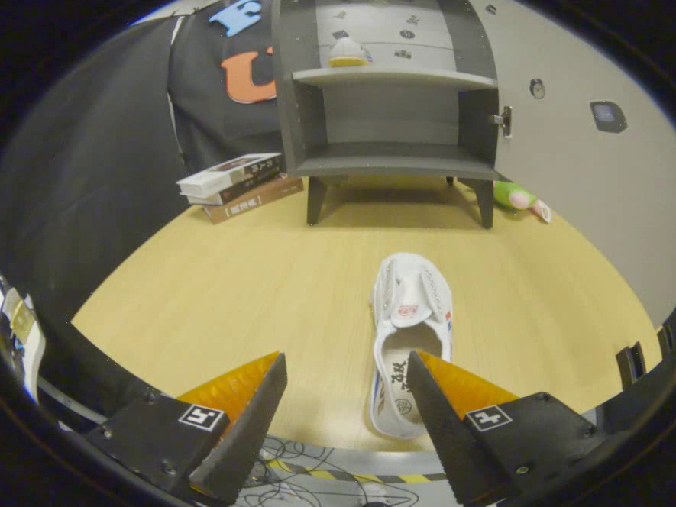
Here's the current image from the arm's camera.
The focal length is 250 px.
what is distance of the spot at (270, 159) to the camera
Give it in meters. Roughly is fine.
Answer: 0.35 m
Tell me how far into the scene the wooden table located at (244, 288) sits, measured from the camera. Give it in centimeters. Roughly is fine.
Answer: 20 cm
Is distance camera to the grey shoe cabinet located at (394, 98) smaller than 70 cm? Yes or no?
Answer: yes
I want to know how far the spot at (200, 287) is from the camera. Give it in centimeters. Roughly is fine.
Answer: 21 cm
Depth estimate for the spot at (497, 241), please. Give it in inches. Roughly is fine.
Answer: 9 in
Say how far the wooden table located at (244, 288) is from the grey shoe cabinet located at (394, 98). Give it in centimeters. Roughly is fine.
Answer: 36 cm
